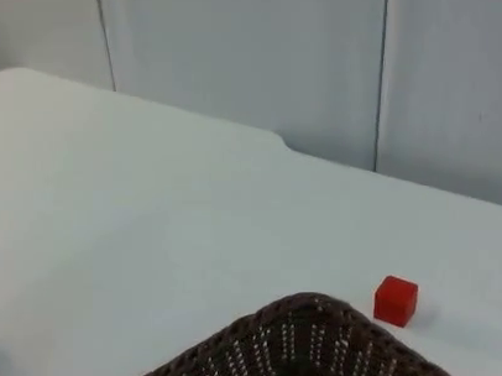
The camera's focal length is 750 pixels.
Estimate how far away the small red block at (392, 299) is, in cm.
65.9
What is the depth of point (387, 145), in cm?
86.2
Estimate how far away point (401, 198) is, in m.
0.815
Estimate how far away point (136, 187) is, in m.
0.882
